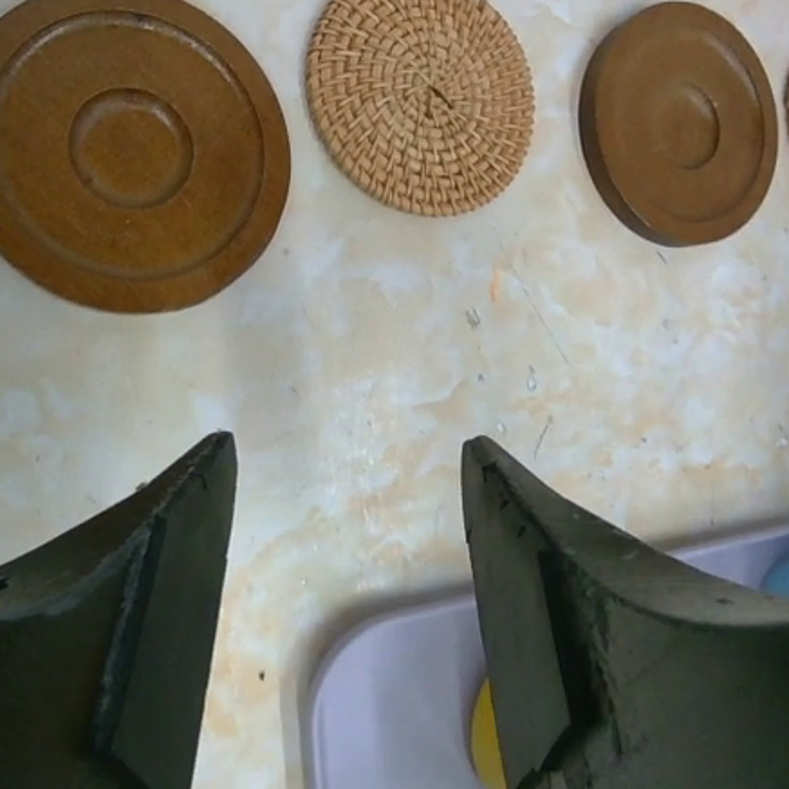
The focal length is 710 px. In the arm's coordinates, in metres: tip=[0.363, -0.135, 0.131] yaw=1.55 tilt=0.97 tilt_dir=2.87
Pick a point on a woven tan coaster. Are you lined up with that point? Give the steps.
Woven tan coaster: at (417, 69)
Spot straight below the gripper: (246, 433)
Error right in the image ≈ 0.064 m
Error up in the image ≈ 0.140 m
Image right, in the arm's axes = (cos(yaw), sin(yaw)) = (cos(1.55), sin(1.55)) = (0.021, 1.000)
Image up, in the arm's axes = (-sin(yaw), cos(yaw)) = (-1.000, 0.021)
Move = error right * image right + error up * image up = 0.064 * (0.021, 1.000) + 0.140 * (-1.000, 0.021) = (-0.139, 0.067) m
Goal = tip + move = (0.363, -0.135) + (-0.139, 0.067) = (0.224, -0.068) m
Distance to move = sqrt((-0.139)^2 + 0.067^2) = 0.154 m
Lined up (within 0.02 m)? 0.154 >= 0.02, so no
